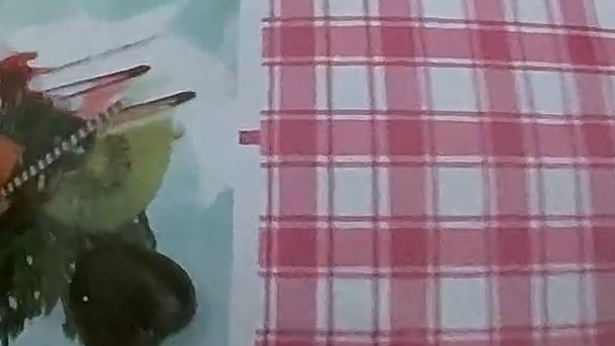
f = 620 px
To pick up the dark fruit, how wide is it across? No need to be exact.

3 centimeters

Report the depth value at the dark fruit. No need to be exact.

12 centimeters

